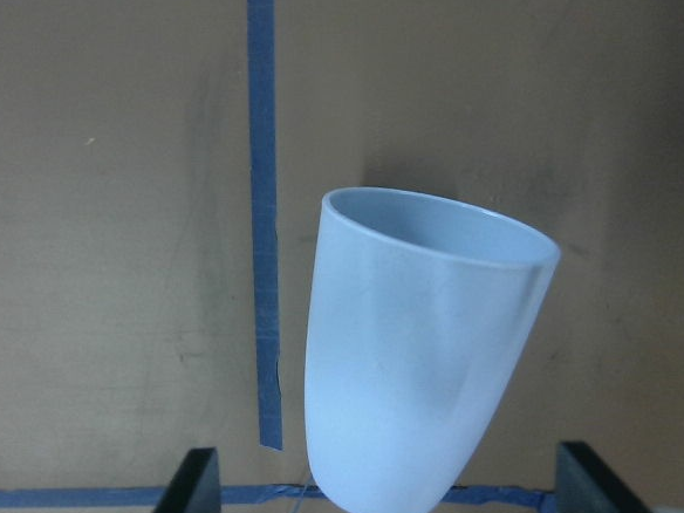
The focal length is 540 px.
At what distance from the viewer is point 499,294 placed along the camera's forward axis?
153 millimetres

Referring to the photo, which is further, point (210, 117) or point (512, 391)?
point (512, 391)

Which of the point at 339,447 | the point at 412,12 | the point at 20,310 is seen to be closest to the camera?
the point at 339,447

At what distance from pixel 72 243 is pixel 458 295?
0.525 ft

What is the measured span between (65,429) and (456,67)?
0.741 ft

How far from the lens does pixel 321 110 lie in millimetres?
213

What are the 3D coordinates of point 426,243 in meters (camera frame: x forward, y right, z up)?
(0.216, 0.034, 0.005)

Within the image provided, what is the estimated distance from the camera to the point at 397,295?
0.15 meters

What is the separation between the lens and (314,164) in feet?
0.71

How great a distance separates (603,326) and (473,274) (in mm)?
121

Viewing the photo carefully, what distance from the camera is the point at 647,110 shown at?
218mm

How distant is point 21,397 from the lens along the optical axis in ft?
0.77

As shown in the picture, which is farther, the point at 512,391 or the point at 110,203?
the point at 512,391

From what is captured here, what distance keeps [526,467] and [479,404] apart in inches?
4.18

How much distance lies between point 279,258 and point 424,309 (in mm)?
90

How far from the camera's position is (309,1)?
0.20 meters

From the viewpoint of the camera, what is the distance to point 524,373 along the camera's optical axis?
24.1 cm

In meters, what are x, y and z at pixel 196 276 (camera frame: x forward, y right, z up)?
(0.226, -0.061, -0.009)

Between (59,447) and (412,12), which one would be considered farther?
(59,447)

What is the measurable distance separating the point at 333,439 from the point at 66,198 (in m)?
0.14

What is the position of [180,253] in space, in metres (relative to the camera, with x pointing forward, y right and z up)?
(0.224, -0.066, 0.001)

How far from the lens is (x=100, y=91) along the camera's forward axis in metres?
0.21

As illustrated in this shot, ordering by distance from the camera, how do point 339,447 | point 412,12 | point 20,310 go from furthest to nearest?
point 20,310
point 412,12
point 339,447
